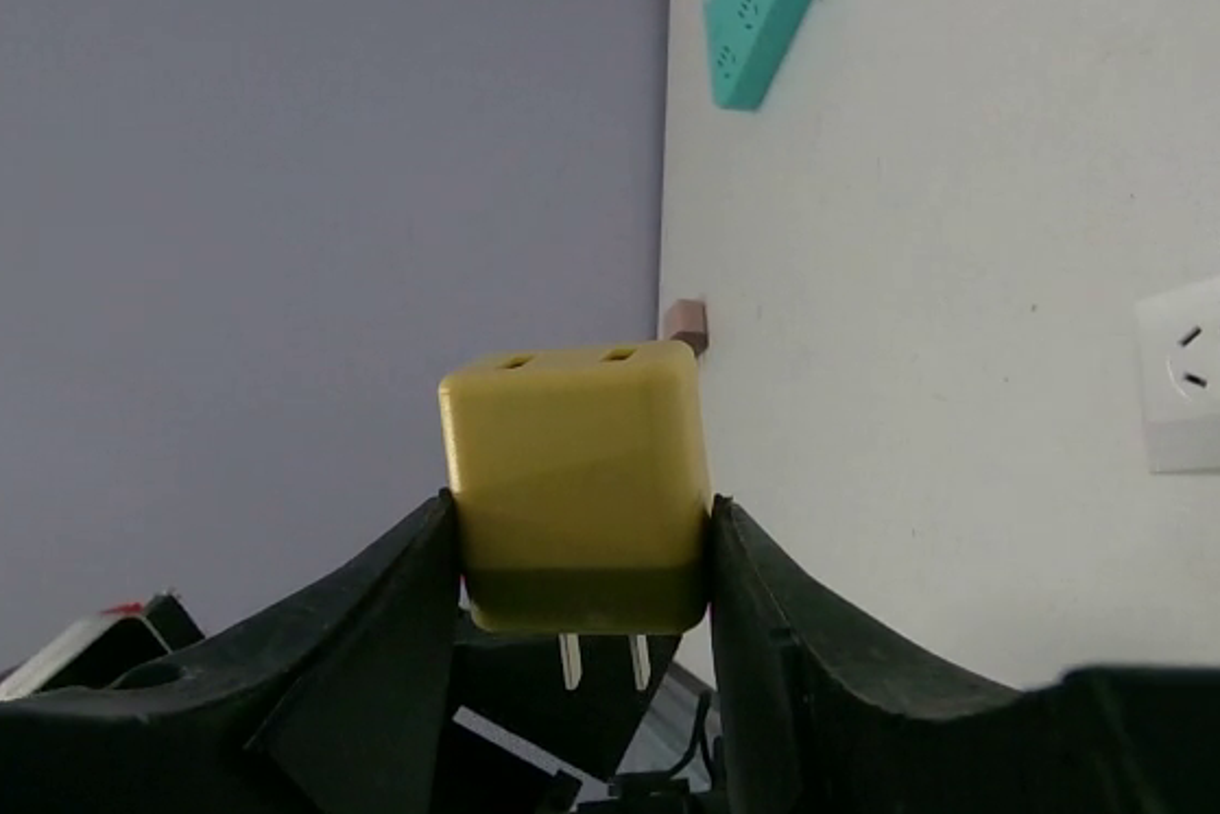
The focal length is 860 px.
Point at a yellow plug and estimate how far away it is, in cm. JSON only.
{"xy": [577, 481], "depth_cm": 13.3}
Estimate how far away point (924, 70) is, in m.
0.484
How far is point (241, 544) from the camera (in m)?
0.761
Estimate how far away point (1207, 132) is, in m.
0.322
